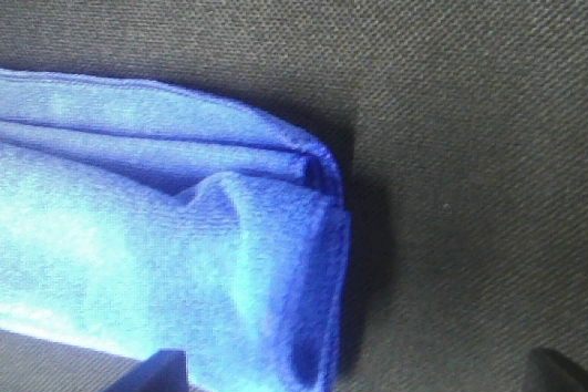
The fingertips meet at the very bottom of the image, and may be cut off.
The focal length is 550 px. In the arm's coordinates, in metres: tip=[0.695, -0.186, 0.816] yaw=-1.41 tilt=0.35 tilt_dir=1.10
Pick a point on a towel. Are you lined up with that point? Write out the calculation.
Towel: at (173, 218)
Where the gripper would land: (398, 324)
Offset right in the picture: about -0.067 m
Offset up in the picture: about 0.031 m
Picture right, in the arm's axes = (cos(yaw), sin(yaw)) = (cos(-1.41), sin(-1.41)) = (0.160, -0.987)
Picture up, in the arm's axes = (-sin(yaw), cos(yaw)) = (0.987, 0.160)
Move = offset right * picture right + offset up * picture up = -0.067 * (0.160, -0.987) + 0.031 * (0.987, 0.160) = (0.020, 0.071) m
Goal = tip + move = (0.695, -0.186) + (0.020, 0.071) = (0.715, -0.115) m
Length of the move = sqrt(0.020^2 + 0.071^2) = 0.074 m
Lined up (within 0.02 m)? 0.074 >= 0.02, so no
